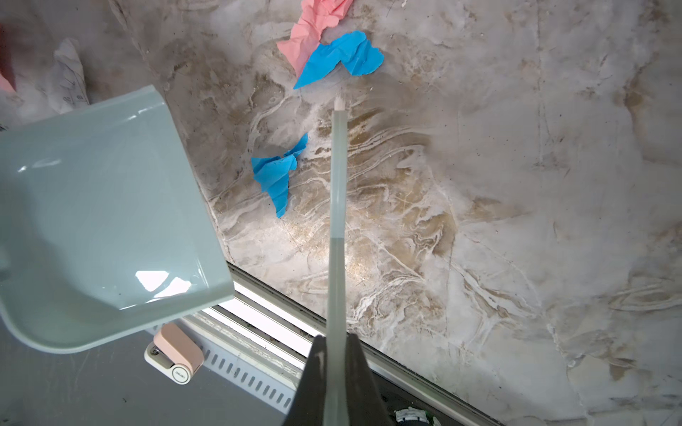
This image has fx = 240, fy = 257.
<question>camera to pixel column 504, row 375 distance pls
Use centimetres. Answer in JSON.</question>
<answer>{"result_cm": 27.2}</answer>
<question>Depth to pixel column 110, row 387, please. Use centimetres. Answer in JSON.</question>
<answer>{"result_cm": 34.2}</answer>
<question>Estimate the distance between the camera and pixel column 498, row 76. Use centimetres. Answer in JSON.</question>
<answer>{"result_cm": 21.6}</answer>
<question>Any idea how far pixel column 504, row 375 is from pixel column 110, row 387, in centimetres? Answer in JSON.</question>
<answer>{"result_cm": 52.4}</answer>
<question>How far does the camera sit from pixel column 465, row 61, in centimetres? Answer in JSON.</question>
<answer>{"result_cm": 21.7}</answer>
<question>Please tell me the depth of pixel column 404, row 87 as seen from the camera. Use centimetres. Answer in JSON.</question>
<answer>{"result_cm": 22.7}</answer>
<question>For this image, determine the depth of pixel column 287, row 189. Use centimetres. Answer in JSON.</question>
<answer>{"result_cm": 25.5}</answer>
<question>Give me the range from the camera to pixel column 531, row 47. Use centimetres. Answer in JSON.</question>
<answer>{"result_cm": 21.0}</answer>
